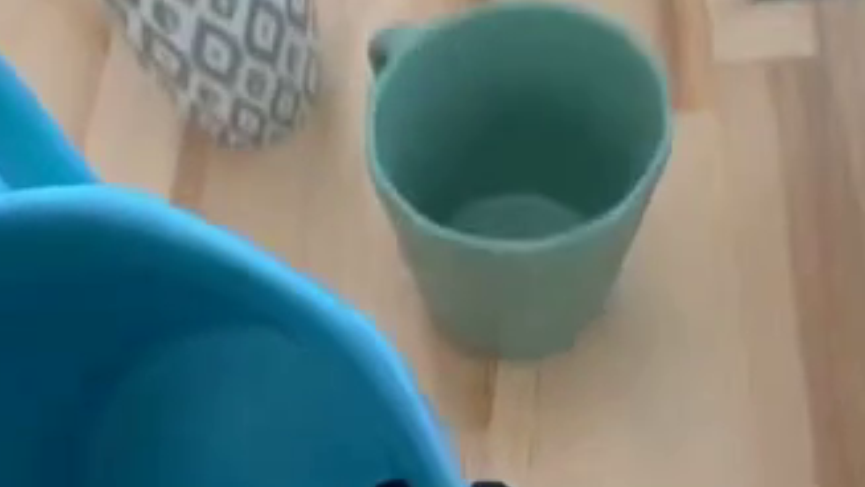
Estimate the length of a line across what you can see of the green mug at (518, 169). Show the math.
Actual size ≈ 12.0 cm
Edge pixels: (518, 1), (518, 358)
Size in the image = 358 - 1 = 357 px
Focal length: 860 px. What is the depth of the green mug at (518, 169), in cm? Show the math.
Distance from the camera = focal length × actual size / size in the image = 860 × 12.0 / 357 = 28.9 cm
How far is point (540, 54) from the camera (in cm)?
27.8
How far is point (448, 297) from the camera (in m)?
0.289
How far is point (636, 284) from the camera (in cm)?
32.8
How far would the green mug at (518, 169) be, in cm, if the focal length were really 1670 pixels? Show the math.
Distance from the camera = focal length × actual size / size in the image = 1670 × 12.0 / 357 = 56.1 cm
